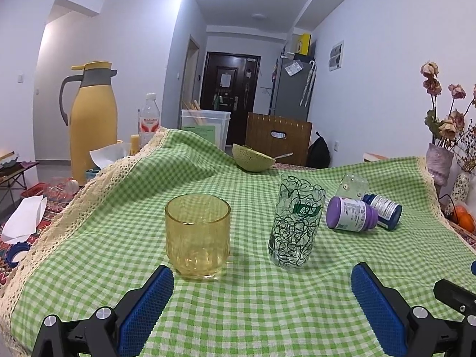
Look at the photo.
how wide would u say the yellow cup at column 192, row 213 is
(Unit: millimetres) 72
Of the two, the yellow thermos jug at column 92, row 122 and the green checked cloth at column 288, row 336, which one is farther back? yellow thermos jug
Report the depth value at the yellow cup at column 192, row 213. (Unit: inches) 11
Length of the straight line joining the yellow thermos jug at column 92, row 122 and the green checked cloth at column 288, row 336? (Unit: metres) 0.55
